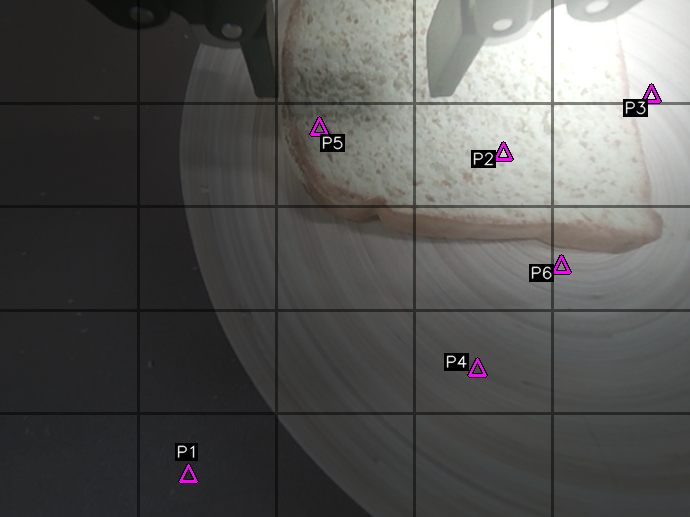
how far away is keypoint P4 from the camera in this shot around 0.172 metres
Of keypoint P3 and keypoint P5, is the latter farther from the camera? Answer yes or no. no
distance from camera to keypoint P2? around 0.177 metres
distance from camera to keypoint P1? around 0.171 metres
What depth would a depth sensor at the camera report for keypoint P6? around 0.193 metres
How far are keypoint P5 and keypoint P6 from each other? around 0.107 metres
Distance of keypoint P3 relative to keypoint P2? around 0.095 metres
